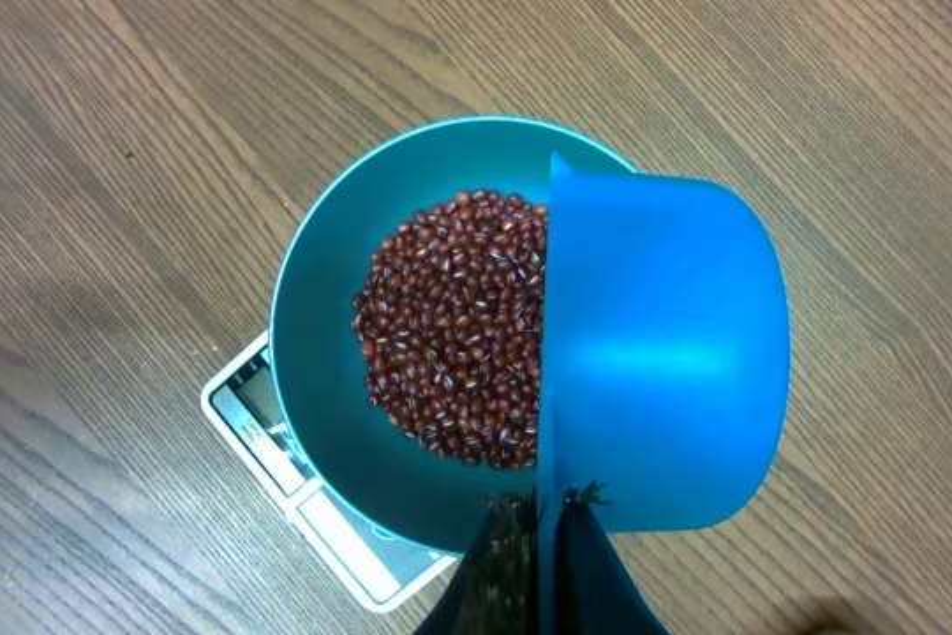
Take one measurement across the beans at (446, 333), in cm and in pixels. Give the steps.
Real size ~ 11.7 cm
Opposite edges: (441, 456), (453, 197)
Size in pixels = sqrt((453 - 441)**2 + (456 - 197)**2) = 259 px
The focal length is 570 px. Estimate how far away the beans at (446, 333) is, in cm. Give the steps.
Distance from the camera = focal length * real size / size in pixels = 570 * 11.7 / 259 = 25.7 cm
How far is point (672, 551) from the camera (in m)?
0.31
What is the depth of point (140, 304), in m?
0.31
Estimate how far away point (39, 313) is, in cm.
30.8
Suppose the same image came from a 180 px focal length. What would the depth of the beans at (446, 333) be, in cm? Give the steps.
Distance from the camera = focal length * real size / size in pixels = 180 * 11.7 / 259 = 8.1 cm
